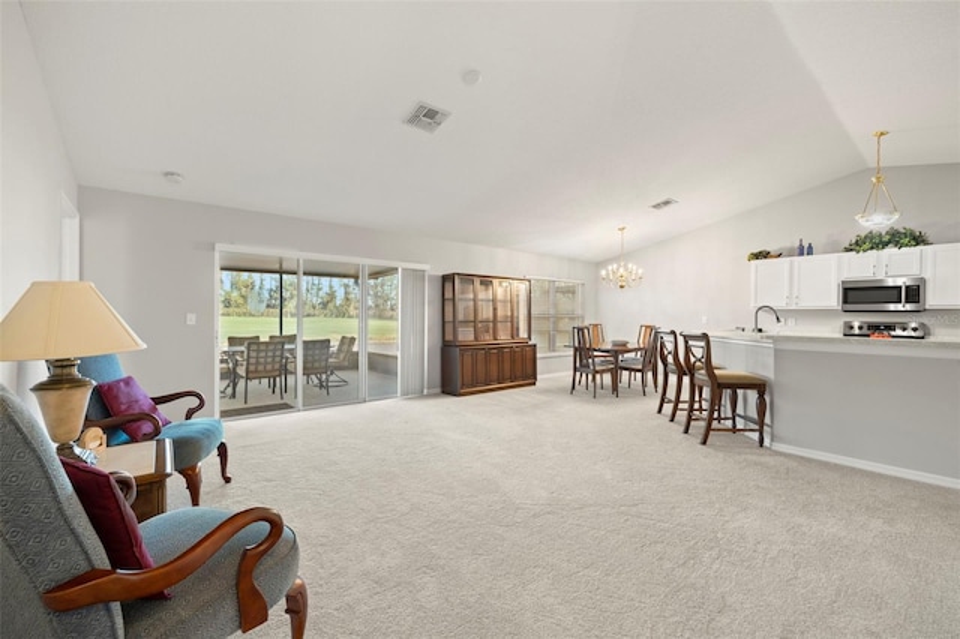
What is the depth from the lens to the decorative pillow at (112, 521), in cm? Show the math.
Opposite edges: (81, 460), (135, 570)
Real size across the view: about 30.8 cm
Apparent size = sqrt((135 - 81)^2 + (570 - 460)^2) = 123 px
Focal length: about 420 px
Depth = focal length * real size / apparent size = 420 * 30.8 / 123 = 105.2 cm
